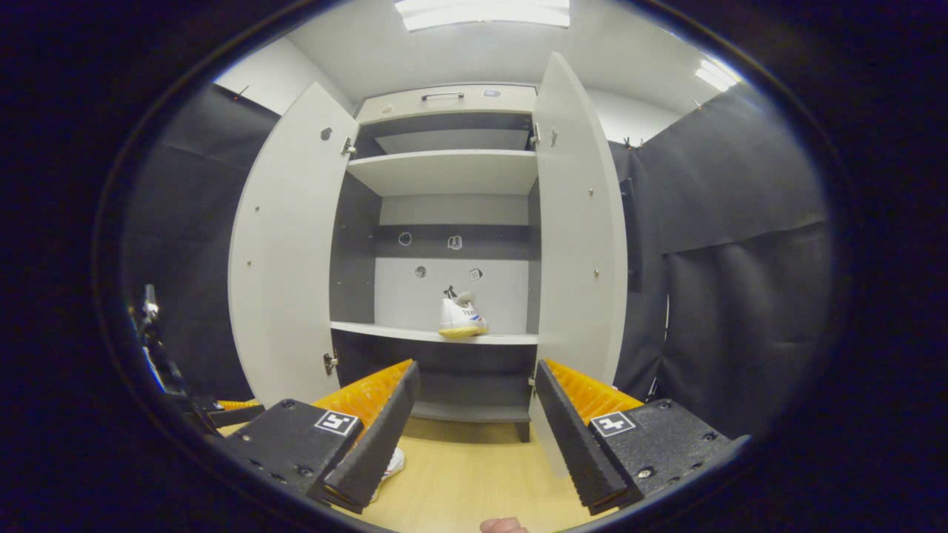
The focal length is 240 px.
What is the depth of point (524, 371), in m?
0.609
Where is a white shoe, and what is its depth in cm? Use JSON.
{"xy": [462, 320], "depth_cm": 42.0}
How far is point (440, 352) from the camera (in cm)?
65.8
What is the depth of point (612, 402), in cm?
8.2
